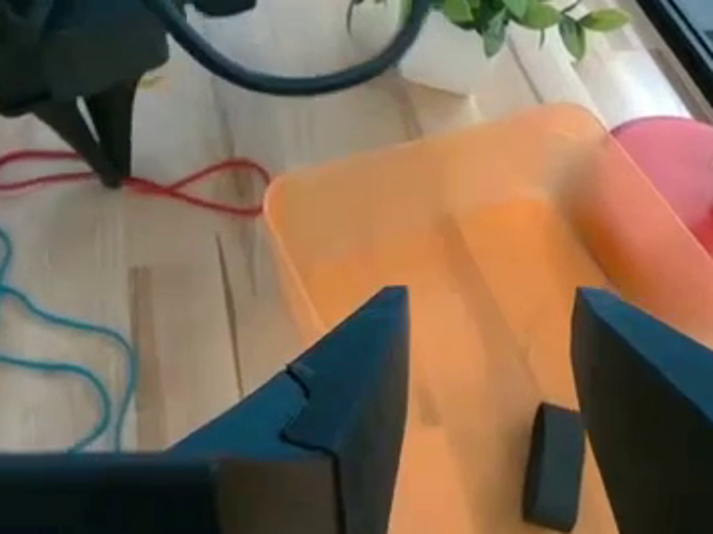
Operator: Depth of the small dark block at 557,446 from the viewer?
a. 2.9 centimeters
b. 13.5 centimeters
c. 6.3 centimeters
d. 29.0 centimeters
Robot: d
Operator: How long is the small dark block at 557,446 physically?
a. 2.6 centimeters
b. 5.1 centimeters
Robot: b
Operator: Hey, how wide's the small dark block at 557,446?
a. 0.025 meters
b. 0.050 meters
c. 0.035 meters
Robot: a
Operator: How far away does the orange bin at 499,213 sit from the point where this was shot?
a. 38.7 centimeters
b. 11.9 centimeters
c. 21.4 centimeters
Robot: a
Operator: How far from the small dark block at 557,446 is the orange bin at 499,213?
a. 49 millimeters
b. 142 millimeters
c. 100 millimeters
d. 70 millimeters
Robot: b
